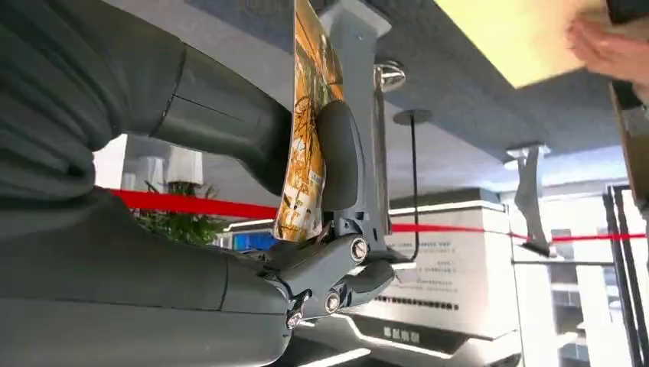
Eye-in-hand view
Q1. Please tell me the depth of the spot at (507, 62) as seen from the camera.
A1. 421 millimeters.

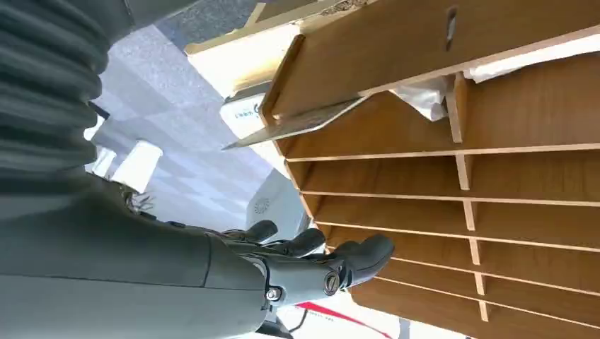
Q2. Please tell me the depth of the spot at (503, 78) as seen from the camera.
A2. 136 millimeters.

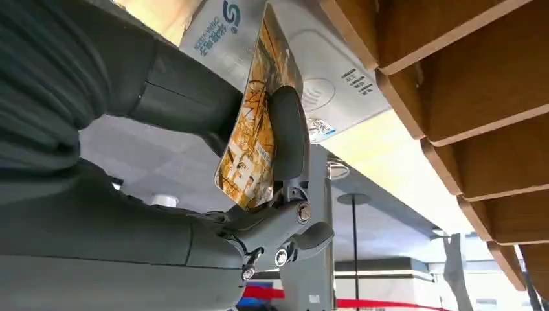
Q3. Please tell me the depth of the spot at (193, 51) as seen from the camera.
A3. 153 millimeters.

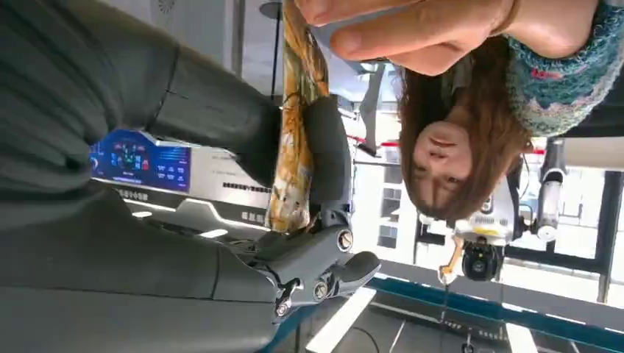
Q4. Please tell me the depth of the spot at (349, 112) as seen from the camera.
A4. 5392 millimeters.

